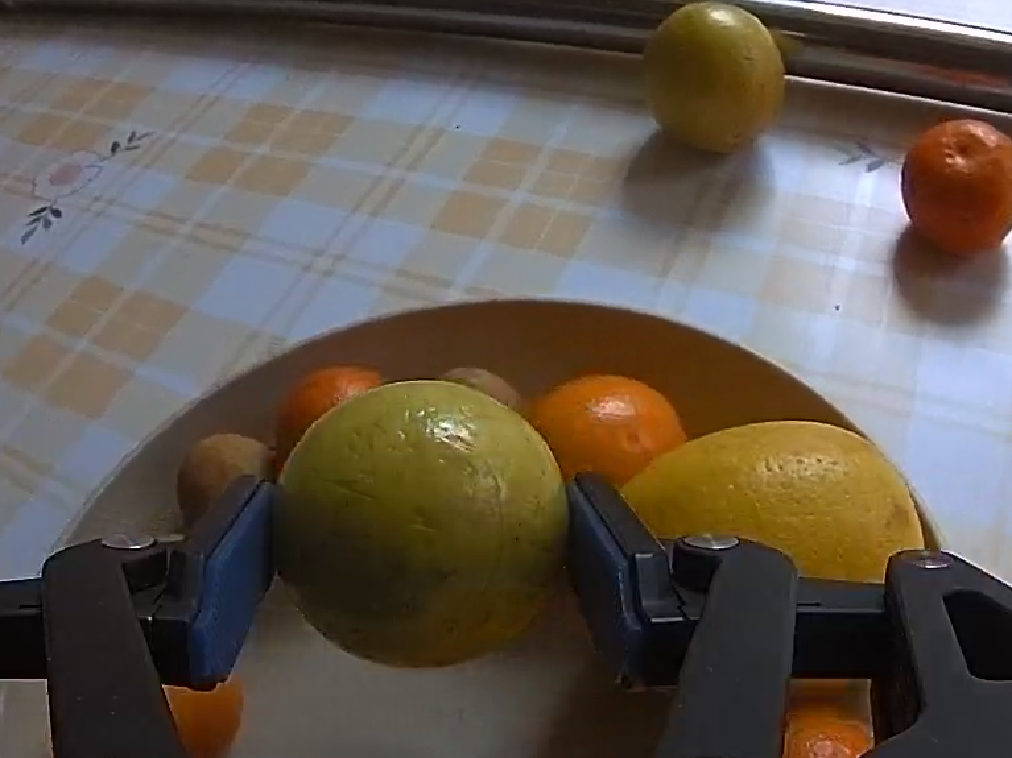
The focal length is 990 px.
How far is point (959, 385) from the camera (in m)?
0.229
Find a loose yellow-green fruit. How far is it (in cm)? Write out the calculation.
Location: (715, 75)
Endpoints: (713, 1), (713, 153)
Size in pixels = 153 - 1 = 152 px
Actual size ≈ 4.9 cm
Depth = focal length · actual size / size in pixels = 990 · 4.9 / 152 = 31.9 cm
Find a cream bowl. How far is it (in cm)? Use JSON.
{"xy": [548, 327], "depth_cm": 24.0}
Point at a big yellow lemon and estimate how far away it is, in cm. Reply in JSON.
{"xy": [781, 491], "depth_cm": 15.9}
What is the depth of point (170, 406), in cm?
27.9
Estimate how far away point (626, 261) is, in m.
0.287
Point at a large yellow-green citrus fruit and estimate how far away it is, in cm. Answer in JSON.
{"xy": [418, 517], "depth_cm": 12.9}
